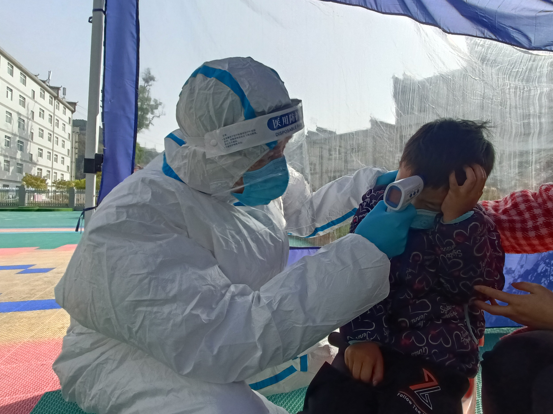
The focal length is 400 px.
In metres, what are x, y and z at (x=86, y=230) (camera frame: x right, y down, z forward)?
(-0.45, 0.05, 0.99)

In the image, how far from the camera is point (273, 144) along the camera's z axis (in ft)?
3.50

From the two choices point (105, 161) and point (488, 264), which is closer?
point (488, 264)

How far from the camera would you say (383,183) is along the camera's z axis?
4.37 feet

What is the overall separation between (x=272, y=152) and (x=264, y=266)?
0.32 metres

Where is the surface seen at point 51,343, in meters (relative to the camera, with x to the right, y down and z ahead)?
(-1.21, 0.74, 2.28)

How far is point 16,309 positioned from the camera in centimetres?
285

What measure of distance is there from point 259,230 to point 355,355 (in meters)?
0.43

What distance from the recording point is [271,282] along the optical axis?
933mm

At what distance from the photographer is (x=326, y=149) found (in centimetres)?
183

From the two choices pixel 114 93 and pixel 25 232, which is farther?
pixel 25 232

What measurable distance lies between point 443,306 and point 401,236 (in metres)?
0.28

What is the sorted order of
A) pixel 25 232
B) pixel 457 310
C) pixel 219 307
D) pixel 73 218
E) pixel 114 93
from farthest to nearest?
1. pixel 73 218
2. pixel 25 232
3. pixel 114 93
4. pixel 457 310
5. pixel 219 307

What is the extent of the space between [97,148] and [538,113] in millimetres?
2182

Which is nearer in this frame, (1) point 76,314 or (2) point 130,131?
(1) point 76,314

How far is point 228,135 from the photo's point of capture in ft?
3.23

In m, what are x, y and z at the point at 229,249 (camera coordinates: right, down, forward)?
(-0.12, 0.11, 1.05)

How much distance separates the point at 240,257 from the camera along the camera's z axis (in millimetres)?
1072

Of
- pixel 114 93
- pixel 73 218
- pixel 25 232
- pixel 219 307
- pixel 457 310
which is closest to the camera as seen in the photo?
pixel 219 307

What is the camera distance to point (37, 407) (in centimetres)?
159

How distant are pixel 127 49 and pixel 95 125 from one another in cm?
33

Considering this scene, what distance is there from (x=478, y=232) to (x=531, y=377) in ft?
1.24

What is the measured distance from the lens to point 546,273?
7.14 feet
